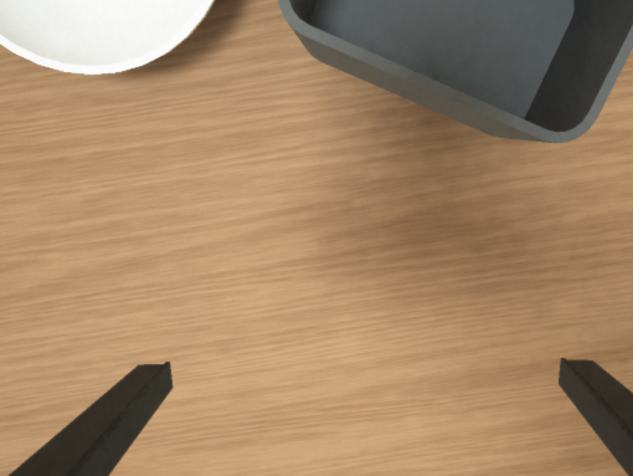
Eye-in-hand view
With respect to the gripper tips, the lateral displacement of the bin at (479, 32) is 52 mm to the right.
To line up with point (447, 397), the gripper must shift right.
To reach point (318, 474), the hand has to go left.
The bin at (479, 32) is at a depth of 223 mm.
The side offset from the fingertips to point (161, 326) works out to 105 mm to the left.
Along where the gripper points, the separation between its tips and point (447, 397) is 144 mm.
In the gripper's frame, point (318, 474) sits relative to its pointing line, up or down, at 138 mm down.
